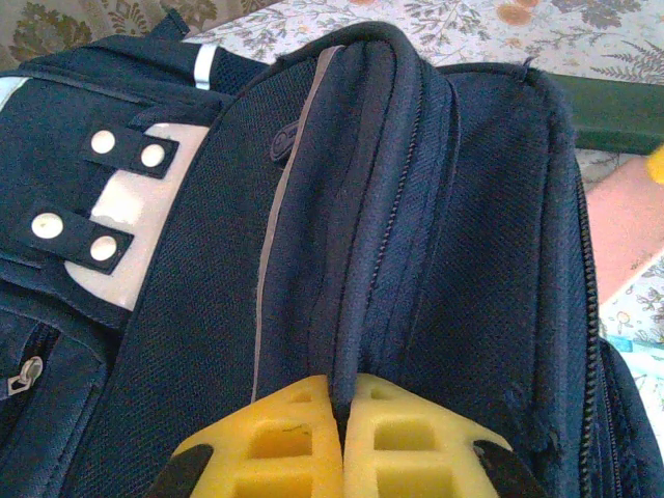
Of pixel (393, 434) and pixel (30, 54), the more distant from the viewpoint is pixel (30, 54).
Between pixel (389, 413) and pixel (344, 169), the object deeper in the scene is pixel (344, 169).
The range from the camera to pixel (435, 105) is 4 inches.
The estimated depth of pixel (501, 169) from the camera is 4 inches.
